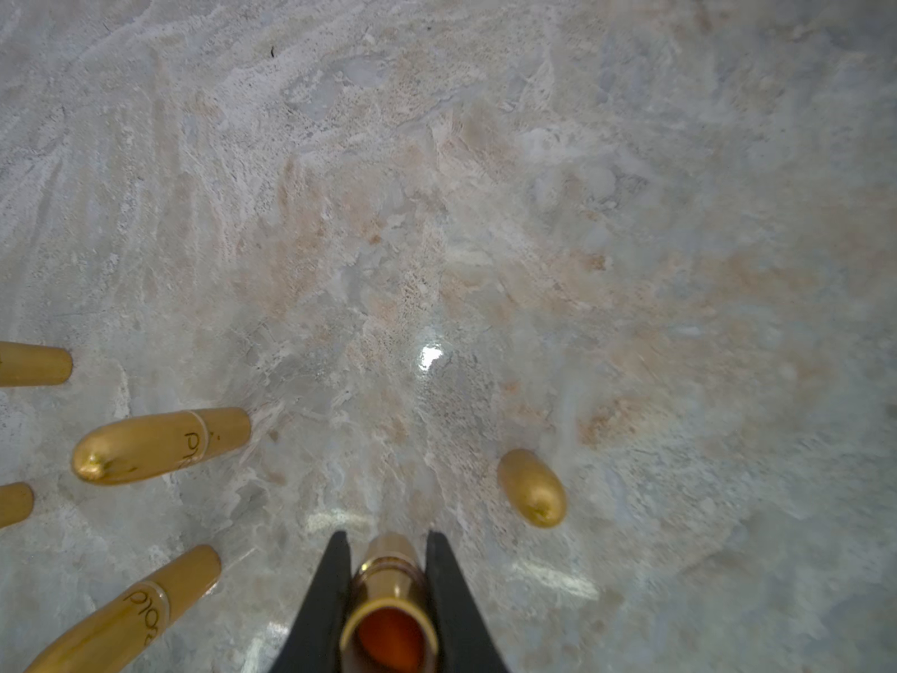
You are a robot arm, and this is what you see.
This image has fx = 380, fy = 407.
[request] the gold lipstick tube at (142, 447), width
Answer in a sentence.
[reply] The real-world width of the gold lipstick tube at (142, 447) is close to 1.8cm.
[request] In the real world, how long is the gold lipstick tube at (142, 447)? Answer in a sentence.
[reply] At its longest, the gold lipstick tube at (142, 447) measures roughly 6.9cm.
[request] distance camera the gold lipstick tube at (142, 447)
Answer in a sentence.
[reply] Relative to the camera, the gold lipstick tube at (142, 447) sits at a depth of 11.3cm.
